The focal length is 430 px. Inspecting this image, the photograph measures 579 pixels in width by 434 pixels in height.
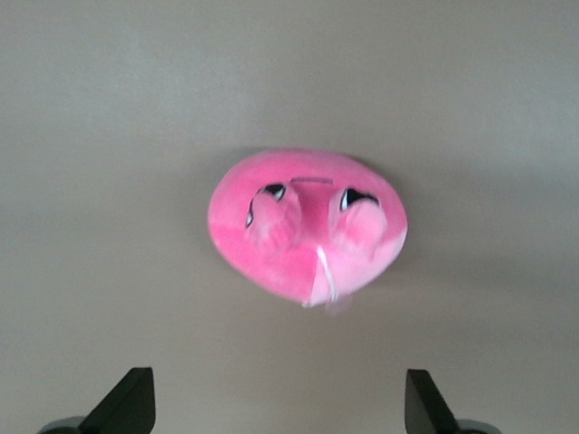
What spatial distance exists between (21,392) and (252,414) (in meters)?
0.303

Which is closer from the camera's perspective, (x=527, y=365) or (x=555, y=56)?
(x=555, y=56)

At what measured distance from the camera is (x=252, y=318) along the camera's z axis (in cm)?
51.6

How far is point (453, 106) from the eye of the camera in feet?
1.485

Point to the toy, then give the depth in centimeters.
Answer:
(305, 225), 33.6 centimeters

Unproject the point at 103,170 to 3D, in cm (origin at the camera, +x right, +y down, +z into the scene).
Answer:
(-21.0, -5.2, 49.2)

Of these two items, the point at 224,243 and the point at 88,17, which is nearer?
the point at 224,243

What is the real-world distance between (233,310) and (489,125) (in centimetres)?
36.0

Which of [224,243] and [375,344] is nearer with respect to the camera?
[224,243]

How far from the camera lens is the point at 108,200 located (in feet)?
1.636

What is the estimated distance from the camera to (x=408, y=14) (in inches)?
17.28

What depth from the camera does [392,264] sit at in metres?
0.491

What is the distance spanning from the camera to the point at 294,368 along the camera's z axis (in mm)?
525

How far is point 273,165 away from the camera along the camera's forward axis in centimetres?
37.3

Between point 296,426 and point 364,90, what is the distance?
42.2 cm

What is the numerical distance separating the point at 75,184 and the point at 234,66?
0.227m

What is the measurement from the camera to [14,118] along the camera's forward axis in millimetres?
487

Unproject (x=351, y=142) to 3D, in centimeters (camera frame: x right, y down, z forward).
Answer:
(6.8, -8.2, 46.7)
